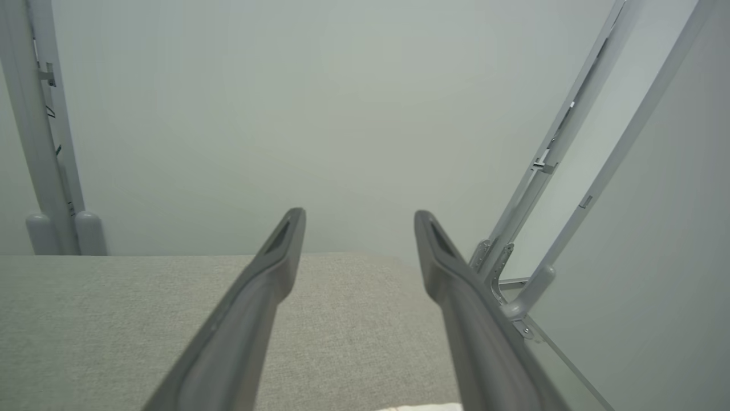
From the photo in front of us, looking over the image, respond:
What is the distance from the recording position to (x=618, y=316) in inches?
22.50

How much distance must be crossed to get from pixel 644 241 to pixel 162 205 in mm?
960

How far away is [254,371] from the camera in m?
0.064

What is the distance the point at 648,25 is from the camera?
0.575 meters

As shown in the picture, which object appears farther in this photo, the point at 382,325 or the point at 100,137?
the point at 100,137

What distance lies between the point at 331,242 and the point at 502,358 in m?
0.629

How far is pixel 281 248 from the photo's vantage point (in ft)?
0.276

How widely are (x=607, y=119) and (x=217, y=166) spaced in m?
0.882

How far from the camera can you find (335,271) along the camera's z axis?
14.66 inches

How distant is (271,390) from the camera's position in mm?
217

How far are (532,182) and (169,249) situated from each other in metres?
0.902

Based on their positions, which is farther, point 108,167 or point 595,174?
point 595,174

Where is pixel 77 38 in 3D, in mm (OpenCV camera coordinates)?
(-419, -239, 382)

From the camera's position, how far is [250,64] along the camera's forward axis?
1.526ft

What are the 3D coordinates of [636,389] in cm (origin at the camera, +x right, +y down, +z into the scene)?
(55.1, 37.7, 52.2)

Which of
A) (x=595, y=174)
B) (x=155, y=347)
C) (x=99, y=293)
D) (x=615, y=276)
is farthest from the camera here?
(x=595, y=174)

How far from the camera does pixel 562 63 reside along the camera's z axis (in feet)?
2.078

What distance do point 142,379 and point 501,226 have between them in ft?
2.749

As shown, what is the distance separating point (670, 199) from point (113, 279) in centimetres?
88.8

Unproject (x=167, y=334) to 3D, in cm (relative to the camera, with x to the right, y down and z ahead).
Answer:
(-17.0, 11.5, 23.6)

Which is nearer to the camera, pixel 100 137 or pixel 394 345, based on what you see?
pixel 394 345

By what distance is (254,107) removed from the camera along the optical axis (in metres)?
0.496

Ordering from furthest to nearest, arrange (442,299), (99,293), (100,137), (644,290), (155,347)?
(644,290)
(100,137)
(99,293)
(155,347)
(442,299)
